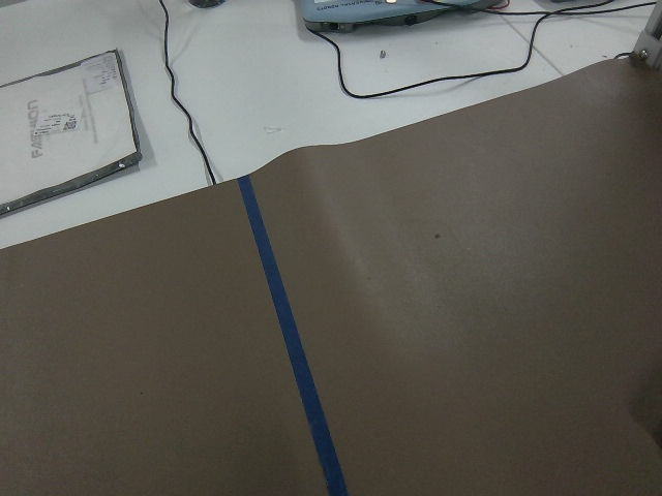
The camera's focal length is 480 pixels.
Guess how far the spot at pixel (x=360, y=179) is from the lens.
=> 38.3 centimetres
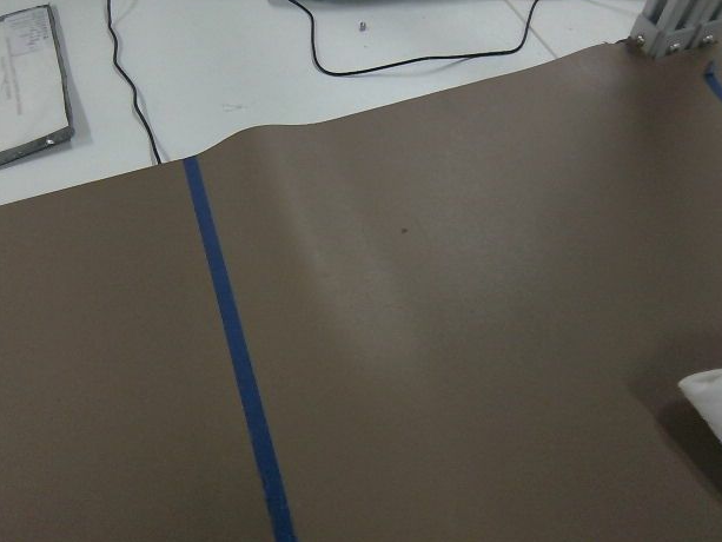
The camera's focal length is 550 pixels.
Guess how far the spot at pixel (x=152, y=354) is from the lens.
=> 31.1 centimetres
